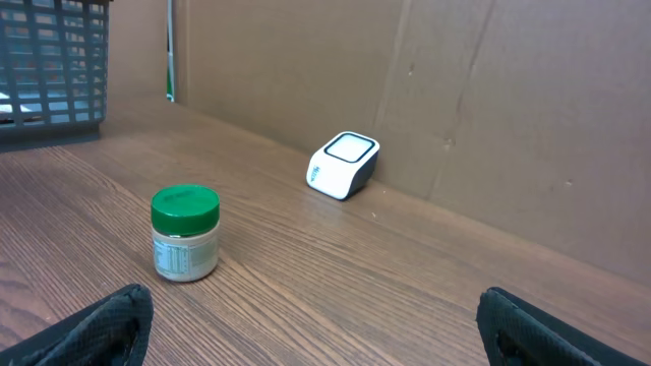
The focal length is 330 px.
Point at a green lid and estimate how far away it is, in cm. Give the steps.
Position in the image: (186, 202)
Opposite edges: (152, 210), (219, 210)
Span in the image = 219 - 152 = 67 px
Physical span ≈ 6.2 cm
Depth = focal length × physical span / span in the image = 330 × 6.2 / 67 = 30.5 cm
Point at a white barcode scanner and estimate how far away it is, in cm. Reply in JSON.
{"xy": [342, 162], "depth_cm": 57.0}
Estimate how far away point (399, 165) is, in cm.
65.5
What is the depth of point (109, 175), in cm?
52.5
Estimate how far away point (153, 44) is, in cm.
101.7
